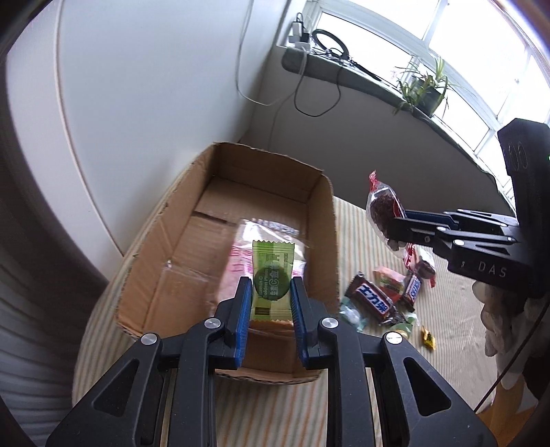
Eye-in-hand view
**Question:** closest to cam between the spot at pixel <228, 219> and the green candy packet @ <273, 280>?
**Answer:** the green candy packet @ <273, 280>

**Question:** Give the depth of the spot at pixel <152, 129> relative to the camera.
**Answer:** 18.9 cm

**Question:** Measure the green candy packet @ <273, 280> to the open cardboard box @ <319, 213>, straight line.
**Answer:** 17.1 cm

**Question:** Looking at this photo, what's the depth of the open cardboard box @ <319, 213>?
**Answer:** 26.9 cm

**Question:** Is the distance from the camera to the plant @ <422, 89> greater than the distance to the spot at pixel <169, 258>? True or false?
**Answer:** true

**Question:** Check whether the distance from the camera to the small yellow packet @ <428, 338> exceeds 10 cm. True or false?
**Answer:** true

